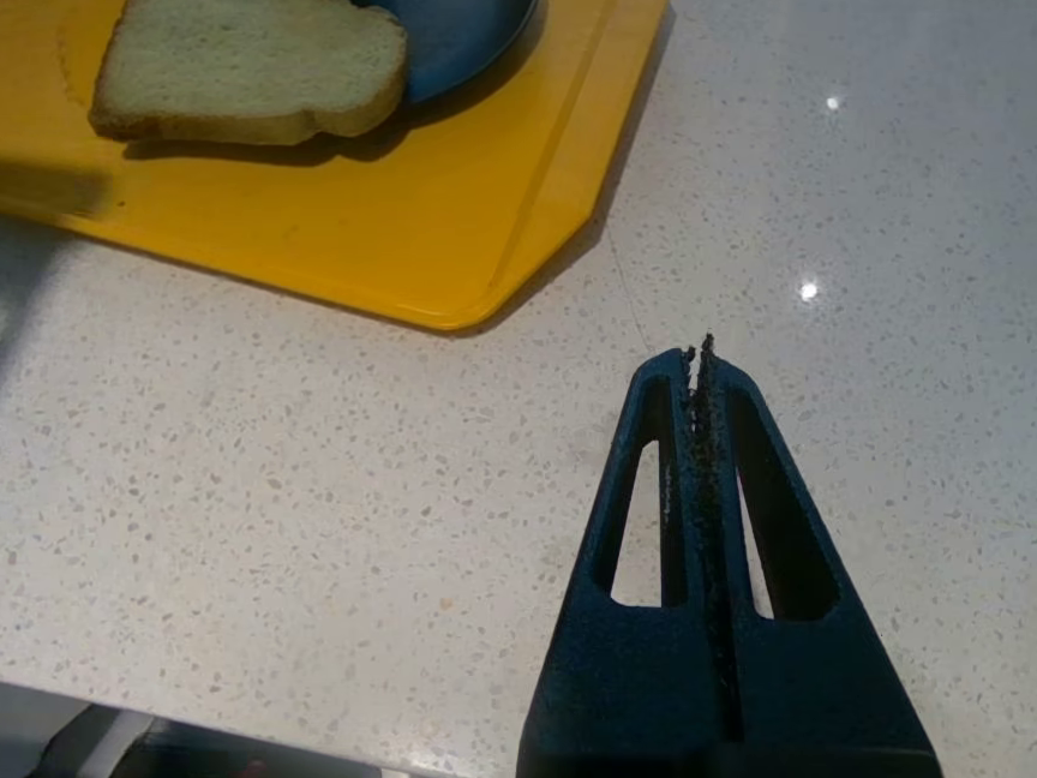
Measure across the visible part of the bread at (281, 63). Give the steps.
Actual size ≈ 12.9 cm
Opposite edges: (104, 58), (405, 68)
Size in pixels = √((405 - 104)² + (68 - 58)²) = 301 px
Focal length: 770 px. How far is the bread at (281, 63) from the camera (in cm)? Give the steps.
Distance = focal length × actual size / size in pixels = 770 × 12.9 / 301 = 33.0 cm
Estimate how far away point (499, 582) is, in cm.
29.5
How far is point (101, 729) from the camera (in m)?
0.276
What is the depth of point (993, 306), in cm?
35.8
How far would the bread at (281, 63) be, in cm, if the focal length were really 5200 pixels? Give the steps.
Distance = focal length × actual size / size in pixels = 5200 × 12.9 / 301 = 222.9 cm
